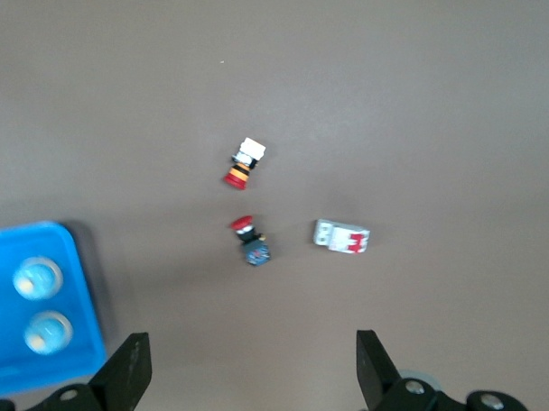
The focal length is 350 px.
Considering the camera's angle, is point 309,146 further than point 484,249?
No

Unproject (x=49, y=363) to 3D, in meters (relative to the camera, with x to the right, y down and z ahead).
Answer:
(-0.383, 0.269, 0.586)

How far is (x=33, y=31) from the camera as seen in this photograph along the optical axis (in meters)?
0.526

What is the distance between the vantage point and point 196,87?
0.549 metres

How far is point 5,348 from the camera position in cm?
58.6

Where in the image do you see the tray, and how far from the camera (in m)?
(82,298), 0.550 m

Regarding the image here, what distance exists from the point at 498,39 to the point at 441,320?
48.3cm

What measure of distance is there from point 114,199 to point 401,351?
22.16 inches

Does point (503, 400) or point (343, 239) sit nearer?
point (503, 400)

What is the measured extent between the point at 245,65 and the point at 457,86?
0.346m

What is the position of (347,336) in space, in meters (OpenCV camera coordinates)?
(0.129, 0.233, 0.614)

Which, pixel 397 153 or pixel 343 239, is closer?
pixel 343 239

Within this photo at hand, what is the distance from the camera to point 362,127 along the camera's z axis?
0.569 metres

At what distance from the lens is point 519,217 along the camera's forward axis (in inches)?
23.65

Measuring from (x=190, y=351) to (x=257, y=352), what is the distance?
116 mm

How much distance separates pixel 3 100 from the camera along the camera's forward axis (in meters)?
0.536

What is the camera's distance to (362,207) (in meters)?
0.586

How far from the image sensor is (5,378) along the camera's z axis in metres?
0.577

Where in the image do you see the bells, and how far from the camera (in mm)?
(36, 278), 533 mm
